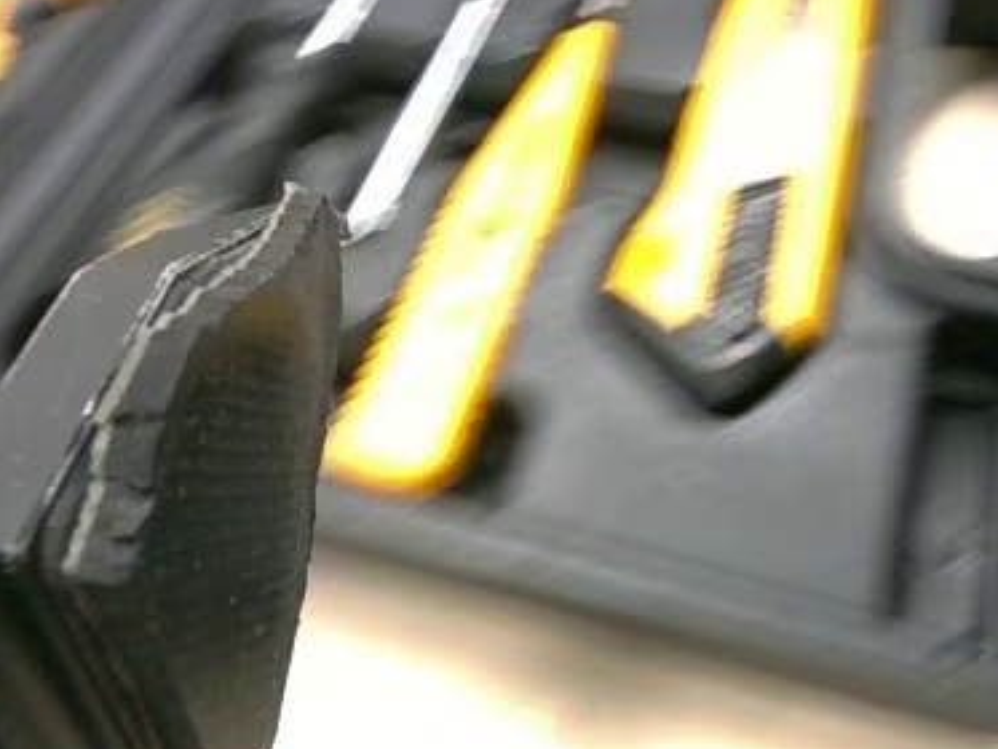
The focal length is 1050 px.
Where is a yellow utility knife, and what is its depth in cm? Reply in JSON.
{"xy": [402, 437], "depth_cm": 16.9}
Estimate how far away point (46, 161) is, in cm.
19.7
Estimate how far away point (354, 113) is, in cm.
22.5
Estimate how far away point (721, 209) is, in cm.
19.8
